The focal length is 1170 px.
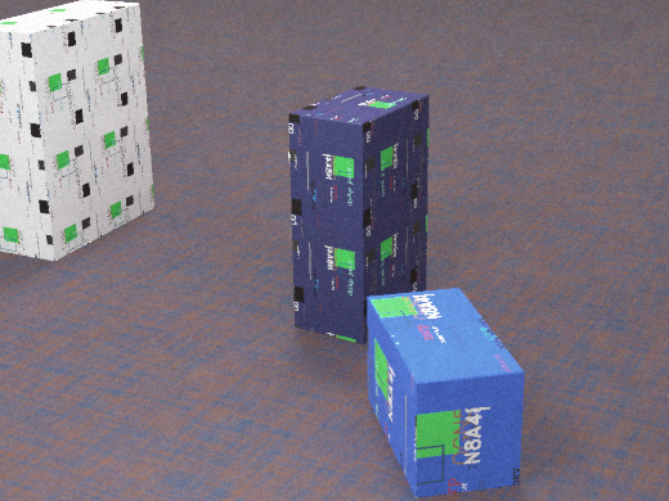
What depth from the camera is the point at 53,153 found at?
3.380 feet

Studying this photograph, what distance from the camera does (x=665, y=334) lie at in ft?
2.94

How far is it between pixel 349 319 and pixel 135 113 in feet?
1.22

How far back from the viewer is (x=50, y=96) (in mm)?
1016

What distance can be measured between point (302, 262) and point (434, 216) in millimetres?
292

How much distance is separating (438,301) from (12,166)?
458 mm

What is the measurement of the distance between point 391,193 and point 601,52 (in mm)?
1101

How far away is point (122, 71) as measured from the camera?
3.626 ft

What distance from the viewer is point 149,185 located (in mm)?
1174

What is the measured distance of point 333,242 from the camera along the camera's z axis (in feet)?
2.85

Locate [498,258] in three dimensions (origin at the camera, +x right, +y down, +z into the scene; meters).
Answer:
(0.147, 0.007, 1.046)

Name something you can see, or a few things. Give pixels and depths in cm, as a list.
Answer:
- box (444,392): 66.9 cm

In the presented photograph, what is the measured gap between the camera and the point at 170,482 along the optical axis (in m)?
0.71

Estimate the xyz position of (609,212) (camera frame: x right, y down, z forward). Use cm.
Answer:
(27.3, -3.8, 115.7)

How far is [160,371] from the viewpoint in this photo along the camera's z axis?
85.0 cm

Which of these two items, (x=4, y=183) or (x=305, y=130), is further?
(x=4, y=183)
